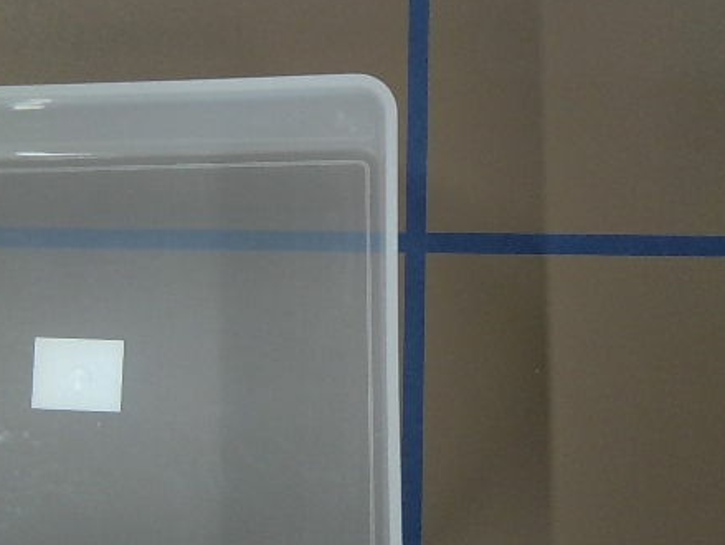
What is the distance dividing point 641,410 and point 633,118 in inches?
5.52

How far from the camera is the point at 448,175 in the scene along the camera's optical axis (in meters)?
0.373

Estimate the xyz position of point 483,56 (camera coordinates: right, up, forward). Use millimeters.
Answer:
(59, 106, 371)

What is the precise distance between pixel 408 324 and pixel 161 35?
0.190 m

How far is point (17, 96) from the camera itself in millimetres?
281

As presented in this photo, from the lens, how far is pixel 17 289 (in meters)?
0.387

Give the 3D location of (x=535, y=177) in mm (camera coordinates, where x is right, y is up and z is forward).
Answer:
(84, 46, 370)

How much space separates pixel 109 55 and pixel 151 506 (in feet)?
0.736

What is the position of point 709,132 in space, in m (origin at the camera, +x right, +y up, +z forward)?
(0.167, 0.067, 0.364)

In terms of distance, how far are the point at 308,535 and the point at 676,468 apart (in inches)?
7.01

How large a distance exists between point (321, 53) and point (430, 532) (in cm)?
23.9

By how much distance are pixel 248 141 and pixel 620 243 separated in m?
0.184

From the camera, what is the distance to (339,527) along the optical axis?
0.376 m

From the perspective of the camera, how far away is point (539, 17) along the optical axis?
1.212ft

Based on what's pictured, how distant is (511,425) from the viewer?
0.371 m

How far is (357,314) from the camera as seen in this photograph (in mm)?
375

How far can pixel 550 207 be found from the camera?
1.212ft

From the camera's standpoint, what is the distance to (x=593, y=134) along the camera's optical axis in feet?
1.207
